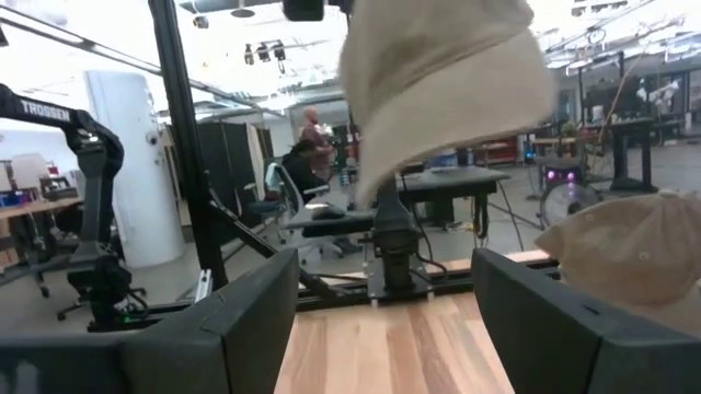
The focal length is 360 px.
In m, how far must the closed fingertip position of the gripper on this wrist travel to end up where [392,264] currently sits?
0.601

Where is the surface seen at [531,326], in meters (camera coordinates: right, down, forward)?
(0.039, 0.028, 0.076)

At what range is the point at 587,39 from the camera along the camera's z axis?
15.259 ft

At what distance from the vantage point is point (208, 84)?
480.6cm

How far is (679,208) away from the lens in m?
0.350

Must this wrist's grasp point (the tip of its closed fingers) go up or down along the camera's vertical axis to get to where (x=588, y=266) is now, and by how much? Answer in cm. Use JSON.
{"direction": "down", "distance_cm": 5.6}

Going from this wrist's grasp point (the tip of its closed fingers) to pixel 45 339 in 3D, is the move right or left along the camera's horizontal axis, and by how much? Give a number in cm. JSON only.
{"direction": "left", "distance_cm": 4.1}

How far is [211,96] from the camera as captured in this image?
478.1 cm

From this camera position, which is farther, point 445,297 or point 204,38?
point 204,38

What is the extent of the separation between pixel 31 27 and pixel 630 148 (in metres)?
6.415

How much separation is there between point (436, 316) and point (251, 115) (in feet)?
15.800

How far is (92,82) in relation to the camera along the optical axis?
11.790ft

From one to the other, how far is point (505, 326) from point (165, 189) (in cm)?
470.3

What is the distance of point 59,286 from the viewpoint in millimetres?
3872

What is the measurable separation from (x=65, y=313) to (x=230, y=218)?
3.481m

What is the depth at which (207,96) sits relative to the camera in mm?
4764

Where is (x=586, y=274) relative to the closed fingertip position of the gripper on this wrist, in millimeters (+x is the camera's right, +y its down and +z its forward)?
(255, 66, 289)

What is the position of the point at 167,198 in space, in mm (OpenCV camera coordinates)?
(-2210, -13, 4222)

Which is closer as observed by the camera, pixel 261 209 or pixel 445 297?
pixel 445 297

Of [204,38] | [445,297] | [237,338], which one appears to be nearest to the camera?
[237,338]

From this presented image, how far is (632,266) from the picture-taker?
0.363 metres

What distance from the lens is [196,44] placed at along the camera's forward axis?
179.58 inches

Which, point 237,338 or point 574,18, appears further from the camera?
point 574,18

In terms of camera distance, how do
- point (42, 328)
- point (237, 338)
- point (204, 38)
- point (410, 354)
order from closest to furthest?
point (237, 338) < point (410, 354) < point (42, 328) < point (204, 38)

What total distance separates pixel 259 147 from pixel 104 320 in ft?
14.814

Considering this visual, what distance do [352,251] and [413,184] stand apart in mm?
2273

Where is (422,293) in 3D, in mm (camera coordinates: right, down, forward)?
(135, 181, 680)
